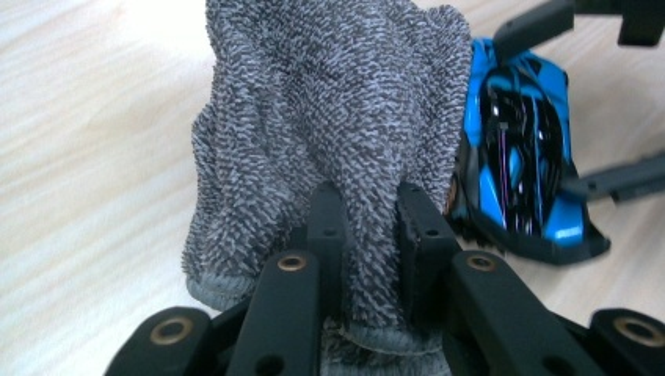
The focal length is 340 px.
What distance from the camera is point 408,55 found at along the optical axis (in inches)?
3.80

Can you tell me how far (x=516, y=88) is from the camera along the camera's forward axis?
188 mm

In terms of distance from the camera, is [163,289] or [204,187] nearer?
[204,187]

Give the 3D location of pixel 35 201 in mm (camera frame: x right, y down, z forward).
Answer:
(-134, 6, 152)

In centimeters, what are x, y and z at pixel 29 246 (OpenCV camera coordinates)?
(-13.0, 2.5, 14.5)

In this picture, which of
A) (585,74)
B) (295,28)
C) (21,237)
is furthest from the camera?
(585,74)

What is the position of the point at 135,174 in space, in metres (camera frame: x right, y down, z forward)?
(-0.095, -0.007, 0.164)

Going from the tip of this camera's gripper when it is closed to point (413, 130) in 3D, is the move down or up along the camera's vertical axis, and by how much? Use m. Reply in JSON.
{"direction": "up", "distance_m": 0.023}

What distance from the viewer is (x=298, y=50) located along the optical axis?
0.090m

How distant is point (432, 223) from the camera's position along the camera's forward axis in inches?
2.92

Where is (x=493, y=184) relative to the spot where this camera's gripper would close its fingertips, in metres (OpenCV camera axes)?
(0.067, -0.009, 0.048)

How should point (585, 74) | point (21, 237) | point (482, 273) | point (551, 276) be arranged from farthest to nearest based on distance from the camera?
point (585, 74)
point (551, 276)
point (21, 237)
point (482, 273)

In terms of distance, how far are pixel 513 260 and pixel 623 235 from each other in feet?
0.246

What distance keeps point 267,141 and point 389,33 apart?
0.144ft

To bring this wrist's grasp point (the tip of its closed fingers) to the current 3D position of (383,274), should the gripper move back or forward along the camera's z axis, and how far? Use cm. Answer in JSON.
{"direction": "back", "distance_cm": 3.4}

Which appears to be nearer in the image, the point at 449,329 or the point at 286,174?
the point at 449,329

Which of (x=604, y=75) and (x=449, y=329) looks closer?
(x=449, y=329)

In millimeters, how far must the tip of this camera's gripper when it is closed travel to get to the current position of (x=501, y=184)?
86

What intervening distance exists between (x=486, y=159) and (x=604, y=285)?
0.318 ft

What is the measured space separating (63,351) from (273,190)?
12.0 centimetres

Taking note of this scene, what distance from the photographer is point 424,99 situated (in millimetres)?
97

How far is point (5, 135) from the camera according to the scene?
16.0 centimetres

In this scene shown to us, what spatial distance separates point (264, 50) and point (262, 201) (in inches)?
1.65

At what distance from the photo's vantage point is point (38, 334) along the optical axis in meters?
0.134

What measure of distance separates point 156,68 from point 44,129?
6.2 centimetres

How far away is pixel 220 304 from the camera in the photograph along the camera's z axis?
3.60 inches

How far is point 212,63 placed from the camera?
7.71 inches
